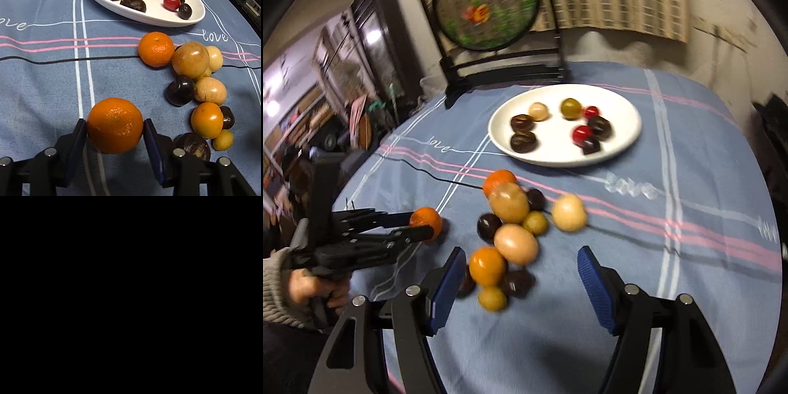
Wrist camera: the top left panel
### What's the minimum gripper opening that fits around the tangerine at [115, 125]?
about 41 mm

